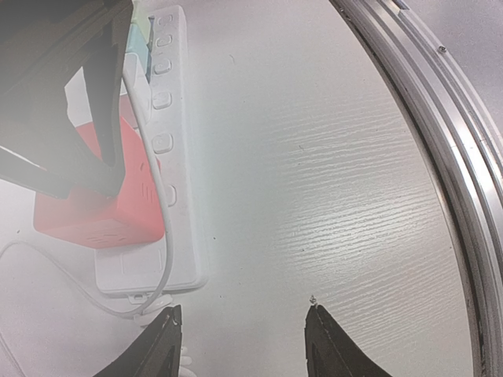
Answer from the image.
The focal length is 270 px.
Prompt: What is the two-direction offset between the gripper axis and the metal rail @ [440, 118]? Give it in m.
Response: Right 0.190 metres; up 0.057 metres

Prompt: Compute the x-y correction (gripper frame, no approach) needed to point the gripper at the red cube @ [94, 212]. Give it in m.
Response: Left 0.069 metres; up 0.028 metres

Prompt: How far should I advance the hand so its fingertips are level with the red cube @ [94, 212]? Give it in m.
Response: Approximately 0.033 metres

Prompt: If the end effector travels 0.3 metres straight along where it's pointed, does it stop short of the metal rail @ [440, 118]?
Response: No

